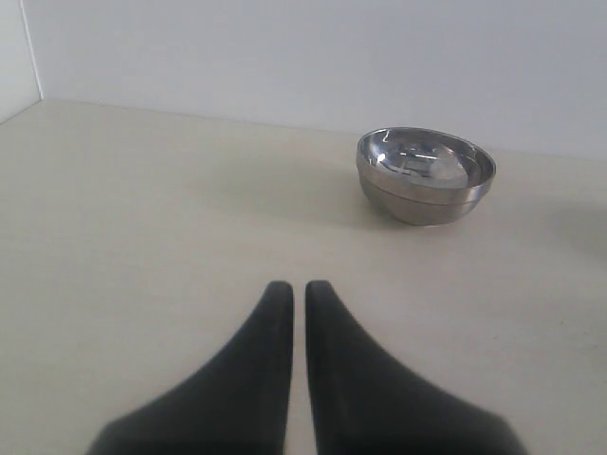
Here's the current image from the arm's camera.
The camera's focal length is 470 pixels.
- Depth of the smooth steel bowl at (425, 173) from the viewer?
- 50.7 centimetres
- Give me the range from the camera to the spot at (521, 51).
- 58.5 centimetres
- How far is the spot at (33, 190) from where the picture was taken?
- 48.2 centimetres
- I need the actual distance from the smooth steel bowl at (425, 173) to the spot at (377, 257), not the on-screen one.
- 12.3 centimetres
- Of the two, the spot at (227, 327) and the spot at (92, 107), which is closest to the camera?
- the spot at (227, 327)
- Tell me how far into the scene the spot at (413, 244) sits, measured from the camera.
- 46.8 centimetres
